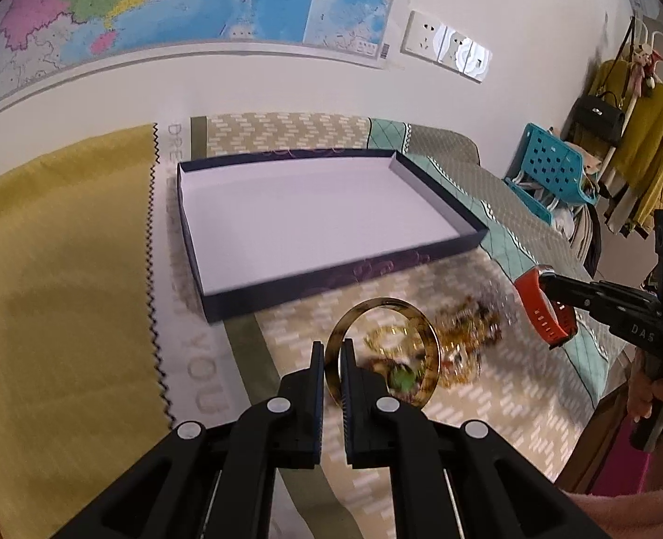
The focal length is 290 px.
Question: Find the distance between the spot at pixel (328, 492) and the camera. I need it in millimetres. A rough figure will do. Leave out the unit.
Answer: 121

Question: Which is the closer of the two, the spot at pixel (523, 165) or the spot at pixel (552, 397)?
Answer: spot at pixel (552, 397)

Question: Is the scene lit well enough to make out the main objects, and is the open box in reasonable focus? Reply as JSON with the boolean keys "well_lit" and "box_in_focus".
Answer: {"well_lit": true, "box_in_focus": true}

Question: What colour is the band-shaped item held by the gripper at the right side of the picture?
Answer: It is orange-red.

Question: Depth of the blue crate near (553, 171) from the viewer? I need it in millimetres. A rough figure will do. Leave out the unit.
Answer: 651

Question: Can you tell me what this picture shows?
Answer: Two black robot grippers are working over a patterned cloth, one in front of a round ring and the other holding a band-shaped item, with an open shallow box and a pile of shiny trinkets nearby and a map on the wall behind.

